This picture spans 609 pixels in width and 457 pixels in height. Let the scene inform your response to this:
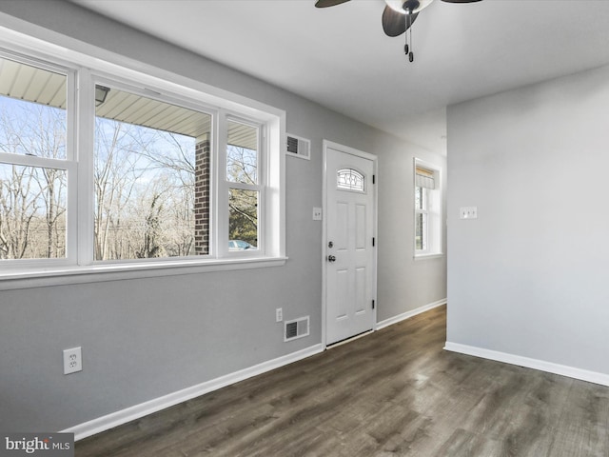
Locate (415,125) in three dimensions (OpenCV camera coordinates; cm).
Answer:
(134, -125, 415)

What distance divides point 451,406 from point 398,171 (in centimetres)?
306

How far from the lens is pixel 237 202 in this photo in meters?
2.95

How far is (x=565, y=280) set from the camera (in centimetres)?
288

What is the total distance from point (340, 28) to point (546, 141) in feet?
6.89

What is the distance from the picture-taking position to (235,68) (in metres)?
2.76

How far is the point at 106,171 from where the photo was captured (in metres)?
2.26

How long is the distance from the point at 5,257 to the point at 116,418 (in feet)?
3.77

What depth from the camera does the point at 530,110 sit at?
10.1ft

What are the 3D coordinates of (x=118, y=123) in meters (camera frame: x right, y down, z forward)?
(-1.26, -0.71, 2.32)

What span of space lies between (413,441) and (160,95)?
281 centimetres

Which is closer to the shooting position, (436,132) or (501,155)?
(501,155)

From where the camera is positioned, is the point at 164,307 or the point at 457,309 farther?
the point at 457,309

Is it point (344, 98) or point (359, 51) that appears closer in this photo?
point (359, 51)

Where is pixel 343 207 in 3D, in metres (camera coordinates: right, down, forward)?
(0.43, -0.24, 3.83)

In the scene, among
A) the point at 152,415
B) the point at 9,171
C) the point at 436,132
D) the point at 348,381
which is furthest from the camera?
the point at 436,132

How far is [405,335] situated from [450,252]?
1.13 meters

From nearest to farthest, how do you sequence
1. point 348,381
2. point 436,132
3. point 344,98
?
1. point 348,381
2. point 344,98
3. point 436,132

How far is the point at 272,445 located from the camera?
1947 millimetres

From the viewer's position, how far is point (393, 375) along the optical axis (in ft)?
9.47

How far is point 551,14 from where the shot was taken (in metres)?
2.05

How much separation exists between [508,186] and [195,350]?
10.0 ft

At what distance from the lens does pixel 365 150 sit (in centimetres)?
414
